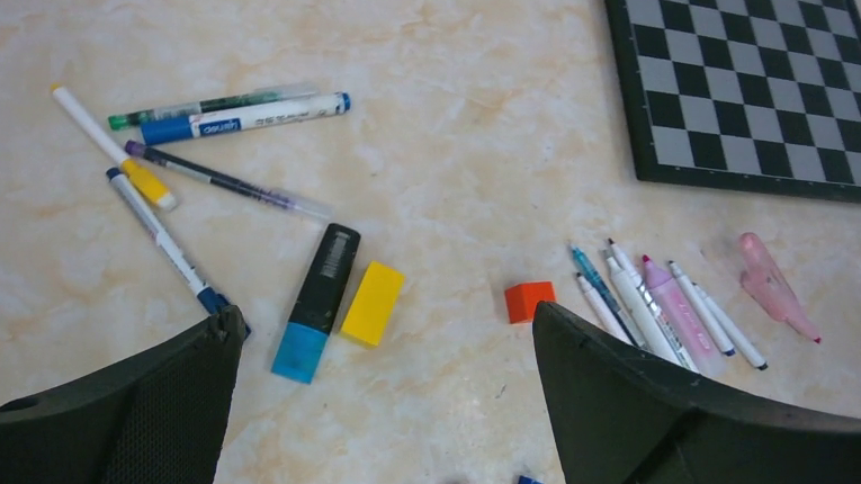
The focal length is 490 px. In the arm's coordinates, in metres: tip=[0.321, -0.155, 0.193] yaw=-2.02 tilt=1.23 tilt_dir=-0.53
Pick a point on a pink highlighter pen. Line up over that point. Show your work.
Pink highlighter pen: at (660, 284)
Going straight down, the gripper lands at: (328, 375)
Offset right in the image ~ 0.252 m
Offset up in the image ~ 0.072 m
Image right, in the arm's axes = (cos(yaw), sin(yaw)) = (cos(-2.02), sin(-2.02)) = (-0.434, -0.901)
Image up, in the arm's axes = (-sin(yaw), cos(yaw)) = (0.901, -0.434)
Move = offset right * image right + offset up * image up = 0.252 * (-0.434, -0.901) + 0.072 * (0.901, -0.434) = (-0.044, -0.258) m
Goal = tip + move = (0.321, -0.155) + (-0.044, -0.258) = (0.277, -0.413) m
Distance to move = sqrt((-0.044)**2 + (-0.258)**2) = 0.262 m
Lined up before moving (within 0.02 m)? 0.262 >= 0.02, so no
